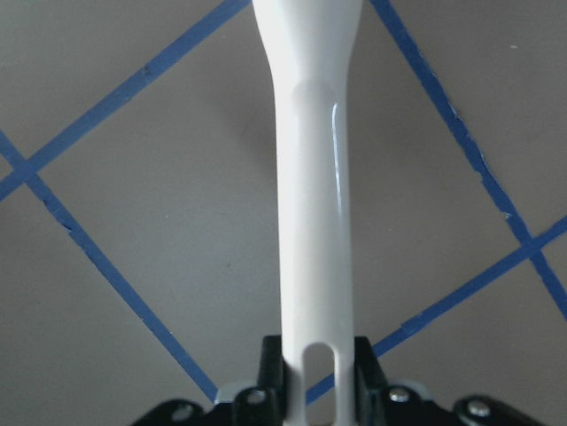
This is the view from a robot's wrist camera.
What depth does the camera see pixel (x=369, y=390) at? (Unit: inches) ~4.7 inches
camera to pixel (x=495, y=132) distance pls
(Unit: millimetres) ~261 millimetres
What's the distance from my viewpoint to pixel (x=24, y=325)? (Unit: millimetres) ~276 millimetres
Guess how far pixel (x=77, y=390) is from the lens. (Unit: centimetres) ~28.7 centimetres
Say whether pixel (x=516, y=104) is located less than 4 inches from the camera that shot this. no
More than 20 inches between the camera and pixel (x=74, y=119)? no
